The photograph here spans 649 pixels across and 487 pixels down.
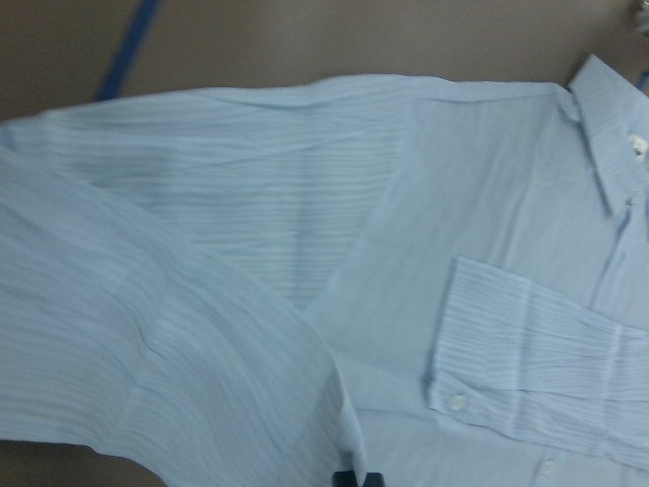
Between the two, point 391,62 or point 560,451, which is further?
point 560,451

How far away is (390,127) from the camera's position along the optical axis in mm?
328

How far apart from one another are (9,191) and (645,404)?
0.523 meters

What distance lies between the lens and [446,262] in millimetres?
346

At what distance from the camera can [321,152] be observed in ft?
1.009

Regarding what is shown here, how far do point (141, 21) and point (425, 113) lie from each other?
0.193 m

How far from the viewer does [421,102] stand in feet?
1.108

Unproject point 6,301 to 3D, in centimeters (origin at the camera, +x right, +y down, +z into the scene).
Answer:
(-13.9, 2.4, 20.5)

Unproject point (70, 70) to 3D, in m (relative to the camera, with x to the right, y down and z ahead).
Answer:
(-0.135, -0.093, 0.250)

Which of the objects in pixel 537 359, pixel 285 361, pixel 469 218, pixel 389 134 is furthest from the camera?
pixel 537 359

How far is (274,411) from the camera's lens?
208mm

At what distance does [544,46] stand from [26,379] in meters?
0.419

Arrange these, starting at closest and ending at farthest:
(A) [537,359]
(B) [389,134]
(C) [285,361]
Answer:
(C) [285,361]
(B) [389,134]
(A) [537,359]

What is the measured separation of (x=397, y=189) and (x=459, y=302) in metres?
0.098

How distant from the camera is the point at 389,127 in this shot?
1.074 feet

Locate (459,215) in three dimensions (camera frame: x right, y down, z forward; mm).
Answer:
(100, -23, 351)

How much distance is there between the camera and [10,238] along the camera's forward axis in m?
0.210

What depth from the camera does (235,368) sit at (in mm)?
220

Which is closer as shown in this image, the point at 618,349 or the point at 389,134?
the point at 389,134

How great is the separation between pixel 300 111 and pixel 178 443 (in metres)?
0.203

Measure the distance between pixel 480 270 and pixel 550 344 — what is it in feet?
0.314

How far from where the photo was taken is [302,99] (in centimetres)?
30.2
